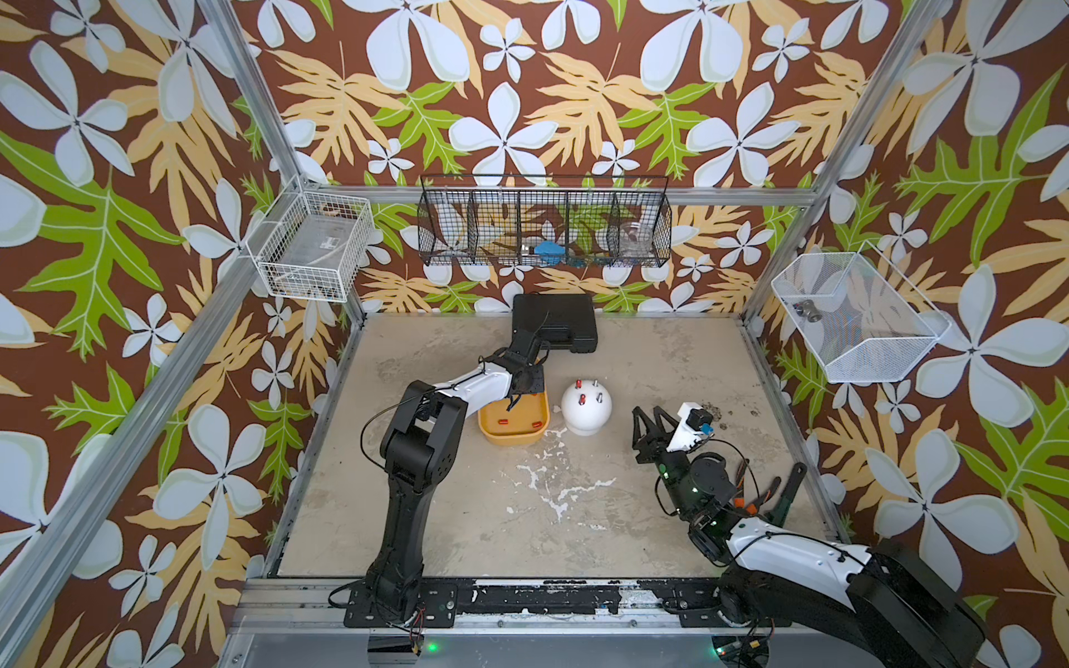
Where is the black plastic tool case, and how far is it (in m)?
(539, 320), 1.158 m
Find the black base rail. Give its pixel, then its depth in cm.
(439, 603), 75.4 cm
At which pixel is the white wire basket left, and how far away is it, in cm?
(324, 256), 83.4 cm
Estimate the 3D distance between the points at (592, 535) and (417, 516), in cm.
39.4
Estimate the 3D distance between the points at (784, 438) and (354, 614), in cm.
100.6
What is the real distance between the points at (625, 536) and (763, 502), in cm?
30.7
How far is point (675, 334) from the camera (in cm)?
119.0
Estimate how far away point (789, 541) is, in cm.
54.7
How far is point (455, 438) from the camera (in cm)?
57.9
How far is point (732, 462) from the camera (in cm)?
94.0
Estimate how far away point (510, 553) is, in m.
0.820
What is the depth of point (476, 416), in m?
0.941
